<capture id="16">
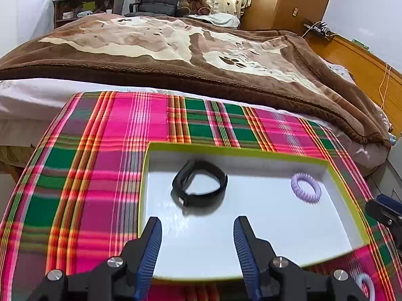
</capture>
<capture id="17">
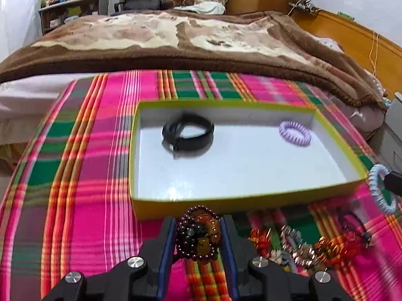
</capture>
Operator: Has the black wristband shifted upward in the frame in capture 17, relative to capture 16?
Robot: yes
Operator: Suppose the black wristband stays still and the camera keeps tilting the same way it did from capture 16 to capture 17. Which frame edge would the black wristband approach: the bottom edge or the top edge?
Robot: the top edge
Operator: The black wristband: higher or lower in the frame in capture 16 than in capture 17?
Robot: lower
